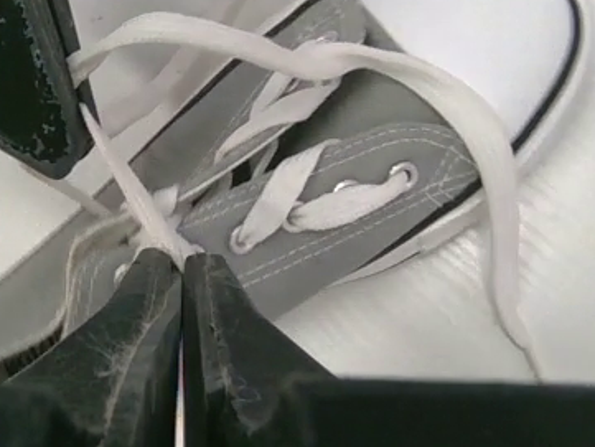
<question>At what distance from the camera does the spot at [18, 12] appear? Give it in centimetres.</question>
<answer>around 14.4cm</answer>
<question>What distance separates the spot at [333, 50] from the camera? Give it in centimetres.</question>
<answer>around 21.3cm</answer>
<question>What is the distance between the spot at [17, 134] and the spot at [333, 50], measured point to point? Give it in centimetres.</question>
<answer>around 9.9cm</answer>
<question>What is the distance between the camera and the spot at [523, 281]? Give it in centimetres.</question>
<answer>around 23.8cm</answer>
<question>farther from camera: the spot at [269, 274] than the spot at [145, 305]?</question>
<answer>yes</answer>
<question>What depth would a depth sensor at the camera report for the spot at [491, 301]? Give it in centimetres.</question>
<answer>around 24.0cm</answer>
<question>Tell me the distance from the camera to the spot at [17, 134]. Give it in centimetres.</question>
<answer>around 15.7cm</answer>
